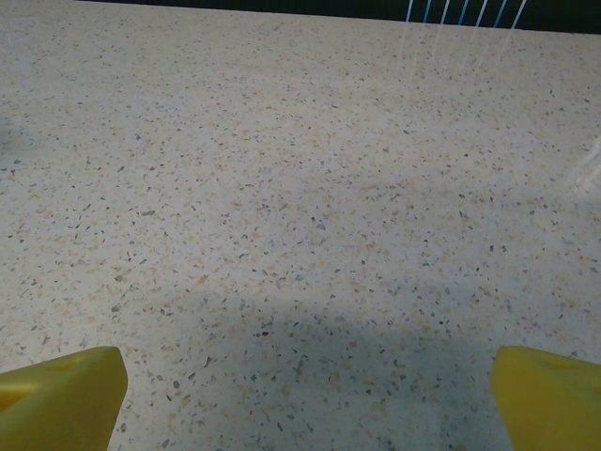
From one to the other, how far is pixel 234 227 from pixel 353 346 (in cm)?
9.3

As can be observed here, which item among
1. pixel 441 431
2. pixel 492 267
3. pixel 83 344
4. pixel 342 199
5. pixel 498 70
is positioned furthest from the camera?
pixel 498 70

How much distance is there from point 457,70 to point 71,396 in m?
0.349

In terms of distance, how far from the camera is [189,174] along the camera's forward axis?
236mm

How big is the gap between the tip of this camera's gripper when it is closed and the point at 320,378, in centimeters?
7.3

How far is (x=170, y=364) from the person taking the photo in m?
0.162

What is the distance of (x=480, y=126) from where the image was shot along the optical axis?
26.9cm

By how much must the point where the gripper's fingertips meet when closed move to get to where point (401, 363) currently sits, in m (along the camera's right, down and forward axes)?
(0.043, 0.025, 0.070)

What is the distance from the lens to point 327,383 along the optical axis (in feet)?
0.518

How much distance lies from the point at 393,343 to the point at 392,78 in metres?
0.231

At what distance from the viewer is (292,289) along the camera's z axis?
0.609ft

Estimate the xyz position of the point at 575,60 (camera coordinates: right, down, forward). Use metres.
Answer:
(0.248, -0.153, 0.330)

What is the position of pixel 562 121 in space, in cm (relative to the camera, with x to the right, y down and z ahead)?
(19.5, -8.1, 27.3)

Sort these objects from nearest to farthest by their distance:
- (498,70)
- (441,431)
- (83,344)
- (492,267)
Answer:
(441,431), (83,344), (492,267), (498,70)

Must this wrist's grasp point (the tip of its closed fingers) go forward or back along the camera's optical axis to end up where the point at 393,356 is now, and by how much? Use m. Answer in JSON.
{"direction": "forward", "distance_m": 0.072}

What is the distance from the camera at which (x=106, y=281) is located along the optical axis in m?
0.188

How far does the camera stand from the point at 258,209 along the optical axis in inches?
8.60

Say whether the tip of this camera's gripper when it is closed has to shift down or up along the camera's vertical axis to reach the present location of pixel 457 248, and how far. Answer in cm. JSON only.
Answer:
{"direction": "up", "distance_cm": 2.4}

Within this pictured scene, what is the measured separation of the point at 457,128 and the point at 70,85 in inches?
12.20

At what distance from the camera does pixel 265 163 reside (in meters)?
0.243

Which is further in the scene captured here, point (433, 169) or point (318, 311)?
point (433, 169)

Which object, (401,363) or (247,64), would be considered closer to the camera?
(401,363)

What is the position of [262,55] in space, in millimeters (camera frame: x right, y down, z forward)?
(-36, -156, 330)

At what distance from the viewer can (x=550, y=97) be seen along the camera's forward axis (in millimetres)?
293

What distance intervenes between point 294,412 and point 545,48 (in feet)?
1.277

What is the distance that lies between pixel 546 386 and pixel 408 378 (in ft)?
0.298

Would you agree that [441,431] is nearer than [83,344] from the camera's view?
Yes
